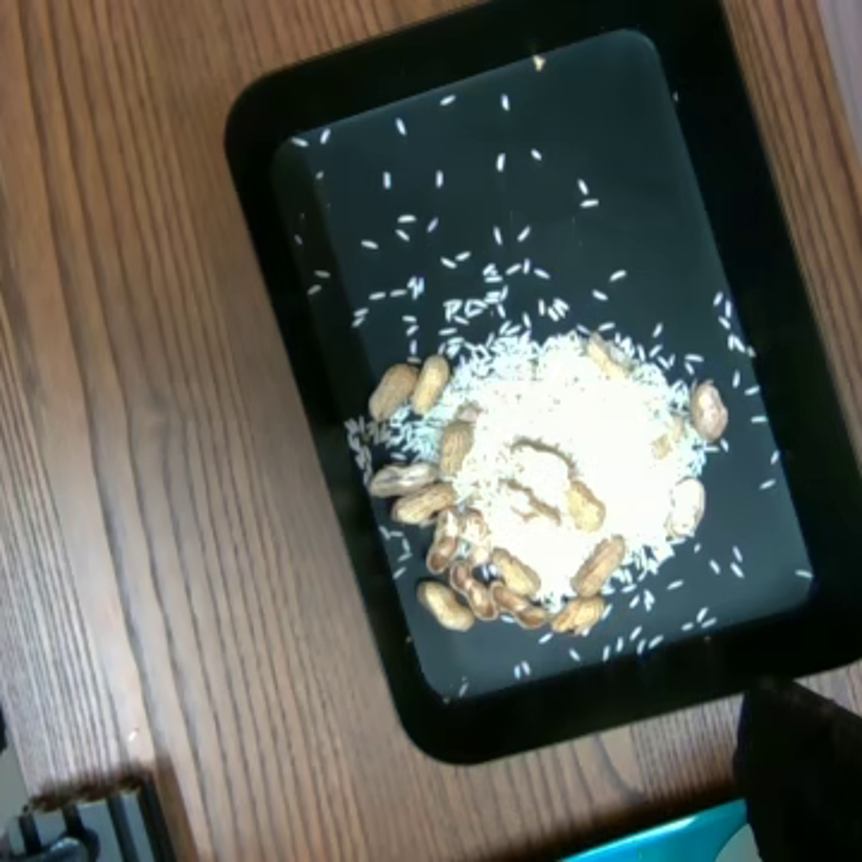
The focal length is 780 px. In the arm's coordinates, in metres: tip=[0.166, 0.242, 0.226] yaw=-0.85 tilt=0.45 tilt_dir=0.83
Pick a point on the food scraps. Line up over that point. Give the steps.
Food scraps: pixel (547, 489)
Spot straight below the gripper: (396, 508)
Offset right in the picture ≈ 0.060 m
Offset up in the picture ≈ 0.009 m
Picture right, in the arm's axes = (cos(yaw), sin(yaw)) = (cos(-0.85), sin(-0.85)) = (0.660, -0.751)
Picture up, in the arm's axes = (-sin(yaw), cos(yaw)) = (0.751, 0.660)
Move = offset right × picture right + offset up × picture up = 0.060 × (0.660, -0.751) + 0.009 × (0.751, 0.660) = (0.046, -0.039) m
Goal = tip + move = (0.166, 0.242) + (0.046, -0.039) = (0.212, 0.203) m
Distance to move = √(0.046² + (-0.039)²) = 0.060 m
Lined up before the move (within 0.02 m)? 0.060 ≥ 0.02, so no
